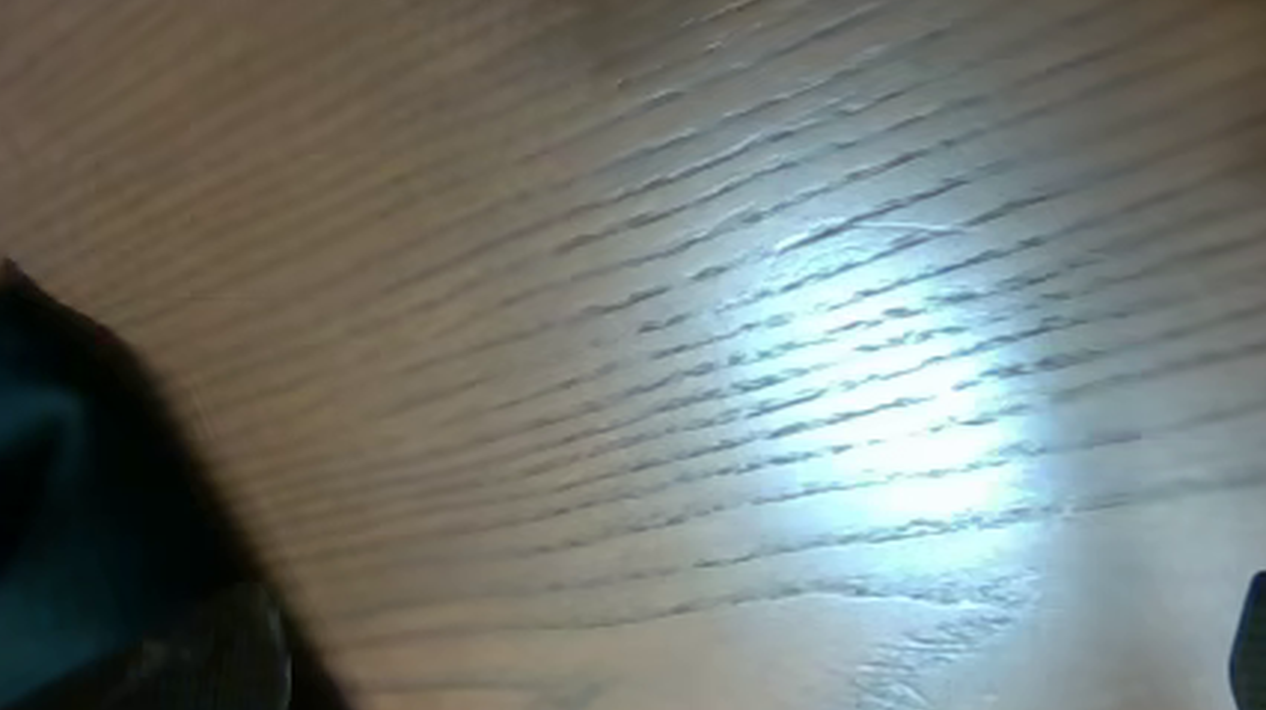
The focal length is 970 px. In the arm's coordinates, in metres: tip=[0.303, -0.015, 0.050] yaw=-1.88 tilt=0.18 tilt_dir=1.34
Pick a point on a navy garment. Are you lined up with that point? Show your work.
Navy garment: at (25, 542)
Going straight down, the gripper lands at: (828, 354)
Gap right in the image ≈ -0.160 m
Gap up in the image ≈ -0.056 m
Image right, in the arm's axes = (cos(yaw), sin(yaw)) = (cos(-1.88), sin(-1.88)) = (-0.304, -0.953)
Image up, in the arm's axes = (-sin(yaw), cos(yaw)) = (0.953, -0.304)
Move = gap right * image right + gap up * image up = -0.160 * (-0.304, -0.953) + (-0.056) * (0.953, -0.304) = (-0.005, 0.170) m
New position = tip + move = (0.303, -0.015) + (-0.005, 0.170) = (0.298, 0.155) m
Length of the move = sqrt((-0.005)^2 + 0.170^2) = 0.170 m
Lined up (within 0.02 m)? 0.170 >= 0.02, so no
